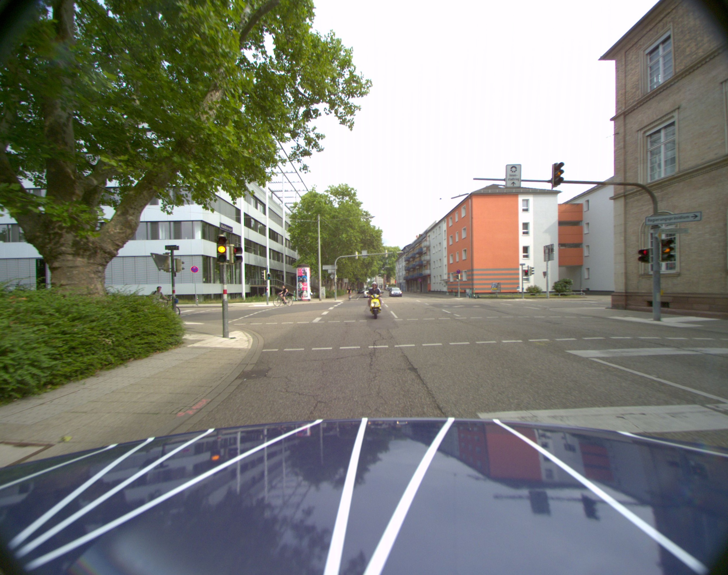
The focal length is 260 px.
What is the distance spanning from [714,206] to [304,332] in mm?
16293

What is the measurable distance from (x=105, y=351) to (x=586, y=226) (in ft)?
139

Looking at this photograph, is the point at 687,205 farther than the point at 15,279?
No

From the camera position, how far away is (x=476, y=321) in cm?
1069

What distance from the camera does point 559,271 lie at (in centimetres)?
3005

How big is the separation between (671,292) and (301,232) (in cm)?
3478

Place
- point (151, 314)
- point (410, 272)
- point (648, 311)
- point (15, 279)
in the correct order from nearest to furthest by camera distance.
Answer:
point (151, 314) < point (648, 311) < point (15, 279) < point (410, 272)

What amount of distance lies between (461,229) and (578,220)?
14.1 meters

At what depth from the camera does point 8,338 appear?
11.4 feet

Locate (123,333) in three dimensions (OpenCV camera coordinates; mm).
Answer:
(-4704, 848, 4965)

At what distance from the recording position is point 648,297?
12.0m

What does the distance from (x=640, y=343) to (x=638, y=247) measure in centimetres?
954

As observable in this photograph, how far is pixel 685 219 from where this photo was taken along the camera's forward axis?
940cm

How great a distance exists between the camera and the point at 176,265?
37.3 feet

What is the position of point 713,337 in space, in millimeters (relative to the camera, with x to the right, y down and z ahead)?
(10046, 1373, 7370)

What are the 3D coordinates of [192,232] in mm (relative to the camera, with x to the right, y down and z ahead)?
(-18749, -6212, 27729)

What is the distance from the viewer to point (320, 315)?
47.6 ft

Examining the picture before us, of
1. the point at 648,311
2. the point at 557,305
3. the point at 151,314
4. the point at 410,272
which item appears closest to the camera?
the point at 151,314

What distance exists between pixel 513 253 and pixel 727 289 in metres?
21.4

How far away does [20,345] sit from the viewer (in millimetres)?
3615

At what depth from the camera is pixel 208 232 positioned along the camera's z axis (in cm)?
3563

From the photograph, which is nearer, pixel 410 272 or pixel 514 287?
pixel 514 287

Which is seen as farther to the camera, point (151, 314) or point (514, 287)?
point (514, 287)
